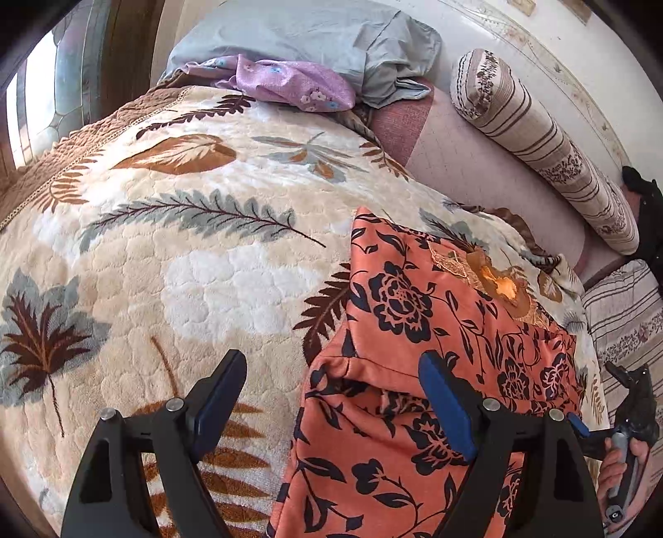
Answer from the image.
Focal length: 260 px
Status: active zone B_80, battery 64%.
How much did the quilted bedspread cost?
Can't tell from the photo.
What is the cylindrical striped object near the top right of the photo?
It is a bolster pillow.
quick q: the spot at (375, 194) farther from cam than the leaf-print blanket at pixel (186, 248)? Return a boolean.
true
Work out how far the spot at (284, 182) is from the camera's viewpoint.
about 0.28 m
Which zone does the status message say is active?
The active zone is B_80.
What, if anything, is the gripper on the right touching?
It appears to be touching the orange-red fabric with a dark floral print.
